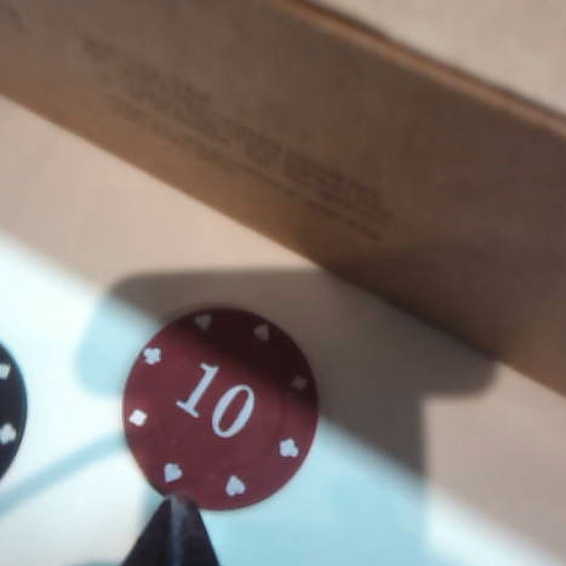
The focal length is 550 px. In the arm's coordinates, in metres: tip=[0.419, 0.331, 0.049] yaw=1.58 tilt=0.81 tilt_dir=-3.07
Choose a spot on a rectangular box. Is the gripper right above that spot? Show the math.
Rectangular box: at (344, 158)
Where the gripper would land: (186, 497)
Offset right in the image ≈ 0.025 m
Offset up in the image ≈ 0.047 m
Image right, in the arm's axes = (cos(yaw), sin(yaw)) = (cos(1.58), sin(1.58)) = (-0.009, 1.000)
Image up, in the arm's axes = (-sin(yaw), cos(yaw)) = (-1.000, -0.009)
Move = offset right · image right + offset up · image up = 0.025 · (-0.009, 1.000) + 0.047 · (-1.000, -0.009) = (-0.047, 0.025) m
Goal = tip + move = (0.419, 0.331) + (-0.047, 0.025) = (0.372, 0.356) m
Length of the move = √((-0.047)² + 0.025²) = 0.053 m
Lined up (within 0.02 m)? 0.053 ≥ 0.02, so no
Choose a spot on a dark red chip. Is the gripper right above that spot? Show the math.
Dark red chip: at (222, 407)
Where the gripper would land: (186, 497)
Offset right in the image ≈ 0.007 m
Offset up in the image ≈ 0.017 m
Image right, in the arm's axes = (cos(yaw), sin(yaw)) = (cos(1.58), sin(1.58)) = (-0.009, 1.000)
Image up, in the arm's axes = (-sin(yaw), cos(yaw)) = (-1.000, -0.009)
Move = offset right · image right + offset up · image up = 0.007 · (-0.009, 1.000) + 0.017 · (-1.000, -0.009) = (-0.017, 0.007) m
Goal = tip + move = (0.419, 0.331) + (-0.017, 0.007) = (0.402, 0.338) m
Length of the move = √((-0.017)² + 0.007²) = 0.018 m
Lined up (within 0.02 m)? 0.018 < 0.02, so yes
